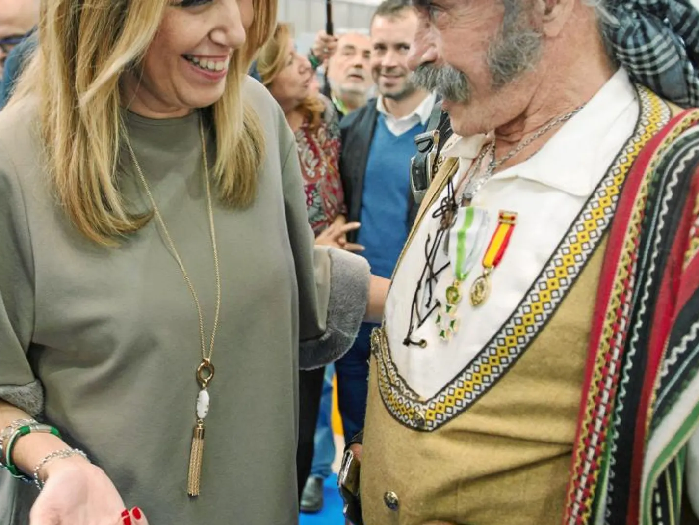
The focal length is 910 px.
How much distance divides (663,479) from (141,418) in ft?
2.55

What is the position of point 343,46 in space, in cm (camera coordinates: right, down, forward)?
(-3, -116, 490)

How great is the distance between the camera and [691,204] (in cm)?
102

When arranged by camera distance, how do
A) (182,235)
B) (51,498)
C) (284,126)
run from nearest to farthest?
(51,498) < (182,235) < (284,126)

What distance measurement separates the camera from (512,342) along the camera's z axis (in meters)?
1.17

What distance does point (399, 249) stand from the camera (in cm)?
332

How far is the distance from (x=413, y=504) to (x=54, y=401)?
584mm

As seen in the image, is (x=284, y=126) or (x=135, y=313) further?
(x=284, y=126)

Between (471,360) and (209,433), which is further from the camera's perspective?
(209,433)

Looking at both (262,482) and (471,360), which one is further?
(262,482)

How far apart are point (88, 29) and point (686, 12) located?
858 millimetres

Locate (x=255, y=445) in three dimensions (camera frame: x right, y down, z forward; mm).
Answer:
(-158, 307, 1532)

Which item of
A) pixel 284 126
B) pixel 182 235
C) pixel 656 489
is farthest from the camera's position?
pixel 284 126

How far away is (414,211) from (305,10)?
8606mm

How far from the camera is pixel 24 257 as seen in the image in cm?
136

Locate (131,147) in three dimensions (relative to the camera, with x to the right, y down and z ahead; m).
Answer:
(-0.35, -0.19, 1.47)

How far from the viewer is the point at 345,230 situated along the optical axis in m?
3.34

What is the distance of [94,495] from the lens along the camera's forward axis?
1270 millimetres

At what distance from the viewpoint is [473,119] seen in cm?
132

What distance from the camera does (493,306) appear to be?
120cm

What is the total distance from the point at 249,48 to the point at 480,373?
0.73 meters

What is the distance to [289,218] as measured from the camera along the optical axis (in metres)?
1.68

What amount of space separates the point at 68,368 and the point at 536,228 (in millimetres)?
740
